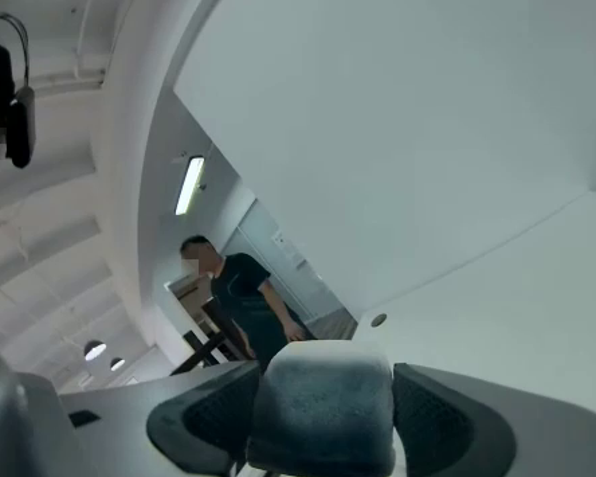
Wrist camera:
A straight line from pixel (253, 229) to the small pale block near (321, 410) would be 423.6 centimetres long.
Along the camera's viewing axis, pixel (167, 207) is 368.8 centimetres out.
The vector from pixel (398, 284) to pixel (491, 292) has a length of 32.0 centimetres.
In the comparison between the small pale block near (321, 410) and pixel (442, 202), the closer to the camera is the small pale block near (321, 410).
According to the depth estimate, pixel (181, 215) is 408.9 centimetres from the camera.
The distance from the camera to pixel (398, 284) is 61.8 centimetres.
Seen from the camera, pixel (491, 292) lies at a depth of 31.2 centimetres.
